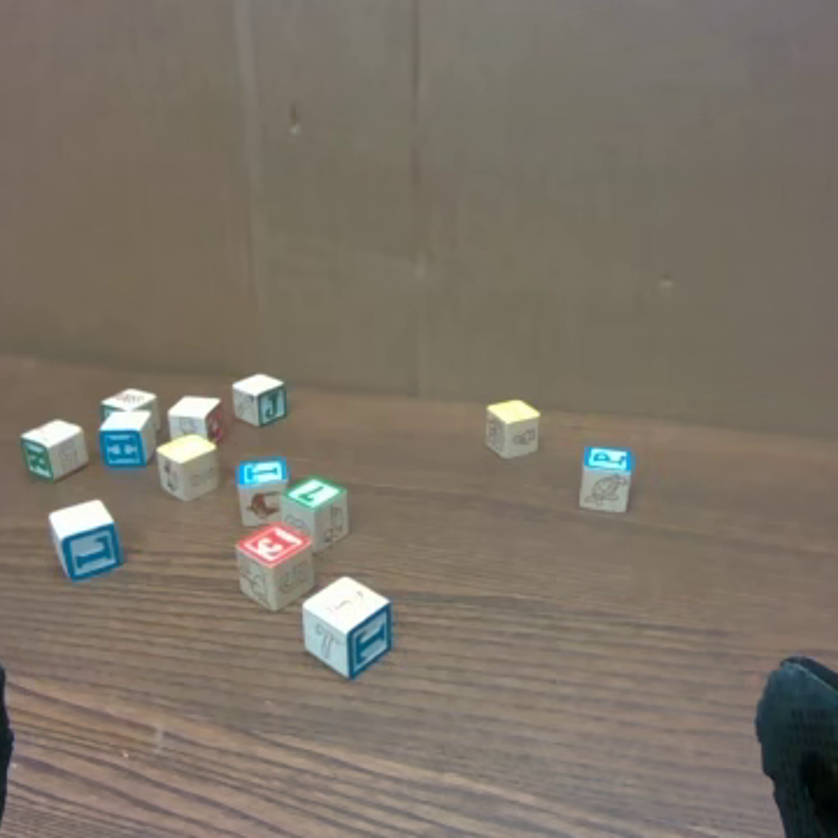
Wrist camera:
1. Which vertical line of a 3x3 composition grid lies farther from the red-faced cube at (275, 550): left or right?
Right
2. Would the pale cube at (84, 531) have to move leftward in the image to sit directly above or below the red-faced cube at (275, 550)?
No
